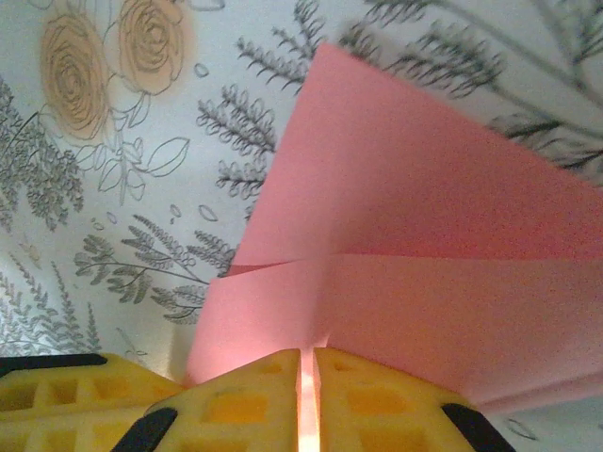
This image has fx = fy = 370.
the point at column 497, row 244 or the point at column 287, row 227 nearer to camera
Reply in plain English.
The nearer one is the point at column 497, row 244.
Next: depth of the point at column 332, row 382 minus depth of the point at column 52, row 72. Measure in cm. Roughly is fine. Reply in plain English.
-5cm, approximately.
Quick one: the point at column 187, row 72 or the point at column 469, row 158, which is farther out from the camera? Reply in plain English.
The point at column 187, row 72 is further.
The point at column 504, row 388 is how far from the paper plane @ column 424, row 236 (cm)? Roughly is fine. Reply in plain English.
It's about 3cm.
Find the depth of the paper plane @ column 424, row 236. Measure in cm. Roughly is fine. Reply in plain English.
About 7cm from the camera.
